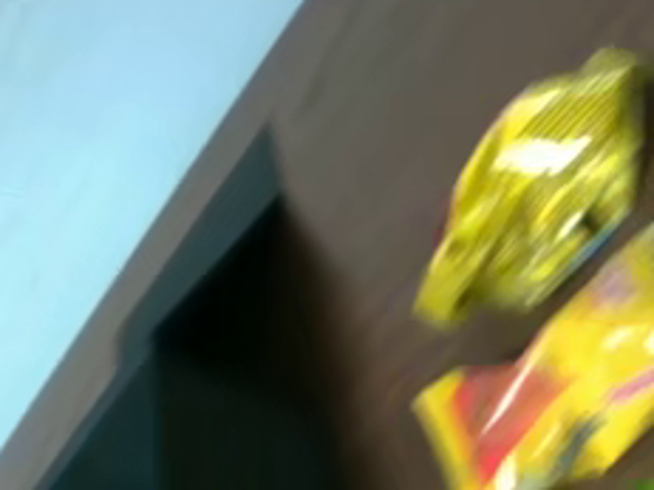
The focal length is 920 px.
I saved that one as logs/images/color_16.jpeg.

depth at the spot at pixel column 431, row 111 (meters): 0.41
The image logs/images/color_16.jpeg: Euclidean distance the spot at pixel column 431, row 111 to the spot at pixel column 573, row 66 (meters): 0.08
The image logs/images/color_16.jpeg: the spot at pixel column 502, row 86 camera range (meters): 0.38
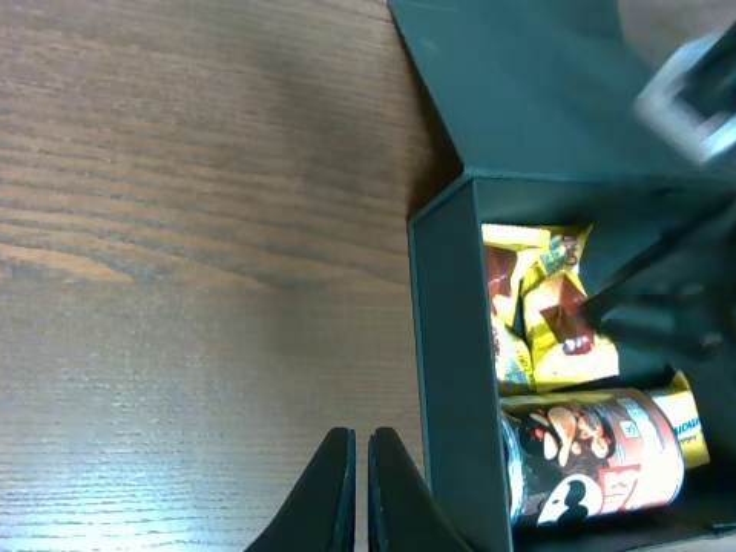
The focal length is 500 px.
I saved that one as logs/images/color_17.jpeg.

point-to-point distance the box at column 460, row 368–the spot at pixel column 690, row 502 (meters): 0.17
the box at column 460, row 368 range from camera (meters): 0.25
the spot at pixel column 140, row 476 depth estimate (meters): 0.25
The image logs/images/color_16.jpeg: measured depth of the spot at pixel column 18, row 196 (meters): 0.67
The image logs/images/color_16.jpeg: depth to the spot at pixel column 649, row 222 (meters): 0.28
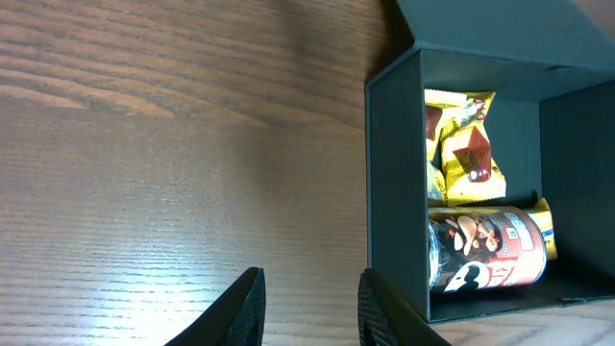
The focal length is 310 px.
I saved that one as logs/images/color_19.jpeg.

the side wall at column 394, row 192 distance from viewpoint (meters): 0.23
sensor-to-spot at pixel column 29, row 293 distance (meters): 0.21
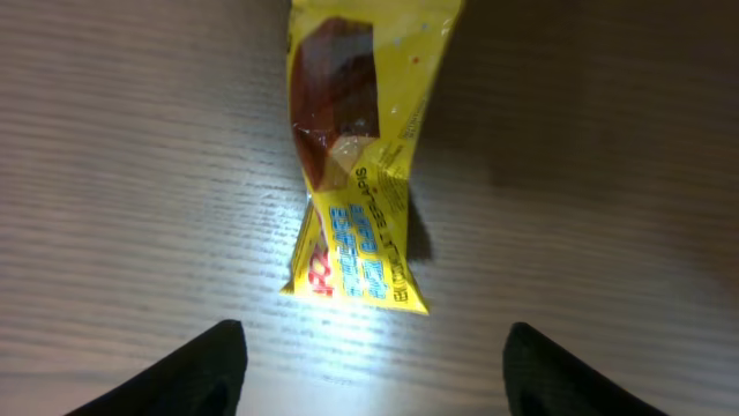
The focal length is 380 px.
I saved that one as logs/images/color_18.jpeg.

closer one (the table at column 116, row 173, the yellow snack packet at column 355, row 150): yellow snack packet
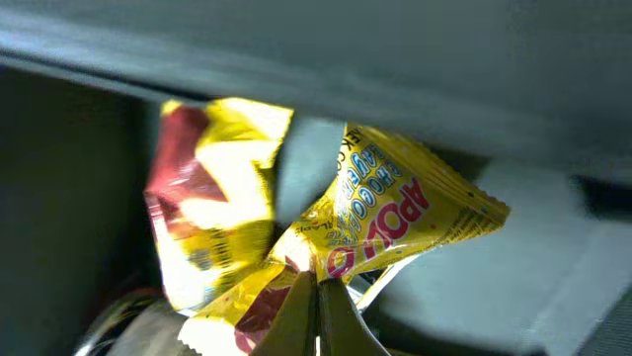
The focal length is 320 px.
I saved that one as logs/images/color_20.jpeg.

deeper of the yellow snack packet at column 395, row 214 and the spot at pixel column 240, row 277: spot at pixel column 240, row 277
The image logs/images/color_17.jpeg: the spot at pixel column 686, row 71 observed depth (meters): 0.18
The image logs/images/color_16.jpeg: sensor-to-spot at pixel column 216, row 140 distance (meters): 0.64
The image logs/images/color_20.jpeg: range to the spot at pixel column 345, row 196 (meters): 0.10
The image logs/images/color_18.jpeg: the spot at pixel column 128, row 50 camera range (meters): 0.12
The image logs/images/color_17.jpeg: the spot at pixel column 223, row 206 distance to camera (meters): 0.29
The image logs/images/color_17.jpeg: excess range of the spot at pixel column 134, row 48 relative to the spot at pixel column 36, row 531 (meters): 0.06
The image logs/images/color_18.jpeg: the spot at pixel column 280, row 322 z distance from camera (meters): 0.16
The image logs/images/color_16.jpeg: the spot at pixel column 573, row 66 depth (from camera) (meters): 0.34
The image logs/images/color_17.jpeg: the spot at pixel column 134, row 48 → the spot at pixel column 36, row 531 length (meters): 0.26
